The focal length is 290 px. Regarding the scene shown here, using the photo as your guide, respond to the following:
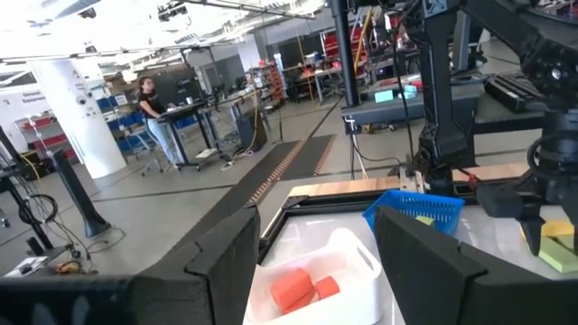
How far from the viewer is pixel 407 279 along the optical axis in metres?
0.082

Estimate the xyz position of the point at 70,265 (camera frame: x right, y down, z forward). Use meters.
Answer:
(-1.879, 0.857, 2.459)

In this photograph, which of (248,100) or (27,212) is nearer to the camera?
(27,212)

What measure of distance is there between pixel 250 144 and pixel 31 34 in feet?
10.923

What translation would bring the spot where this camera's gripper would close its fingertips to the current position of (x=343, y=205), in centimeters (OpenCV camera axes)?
(11.6, 7.9, 60.3)

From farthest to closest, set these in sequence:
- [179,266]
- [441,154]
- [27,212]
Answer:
[27,212] → [441,154] → [179,266]

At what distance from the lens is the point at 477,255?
6.7 cm

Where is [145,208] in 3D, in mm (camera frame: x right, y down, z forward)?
(-1691, 508, 3373)

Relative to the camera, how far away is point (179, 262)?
6.3 centimetres

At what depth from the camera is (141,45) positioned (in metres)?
4.797

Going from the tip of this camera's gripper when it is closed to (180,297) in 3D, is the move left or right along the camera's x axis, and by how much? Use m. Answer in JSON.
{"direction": "left", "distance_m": 0.028}

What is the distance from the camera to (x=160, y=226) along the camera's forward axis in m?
2.856

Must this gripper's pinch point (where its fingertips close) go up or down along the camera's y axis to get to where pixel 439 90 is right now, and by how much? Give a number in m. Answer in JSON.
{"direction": "up", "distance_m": 0.156}

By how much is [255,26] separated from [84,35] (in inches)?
105.47

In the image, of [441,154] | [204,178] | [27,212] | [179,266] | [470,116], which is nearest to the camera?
[179,266]

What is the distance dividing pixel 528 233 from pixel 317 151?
3.172m

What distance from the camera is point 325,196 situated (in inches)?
31.01

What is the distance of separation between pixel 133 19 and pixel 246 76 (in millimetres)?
1983

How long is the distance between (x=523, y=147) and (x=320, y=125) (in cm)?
263.8

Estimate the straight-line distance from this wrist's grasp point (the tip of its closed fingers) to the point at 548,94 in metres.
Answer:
0.384

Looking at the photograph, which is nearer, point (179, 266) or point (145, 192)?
point (179, 266)

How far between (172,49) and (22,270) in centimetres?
382.7

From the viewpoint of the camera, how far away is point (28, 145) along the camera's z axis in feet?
14.495

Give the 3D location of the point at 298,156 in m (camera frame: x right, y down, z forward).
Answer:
(0.083, -0.104, 3.578)

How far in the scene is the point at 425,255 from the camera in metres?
0.073

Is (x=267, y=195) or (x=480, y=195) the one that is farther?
(x=267, y=195)

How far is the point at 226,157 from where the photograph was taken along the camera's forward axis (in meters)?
4.193
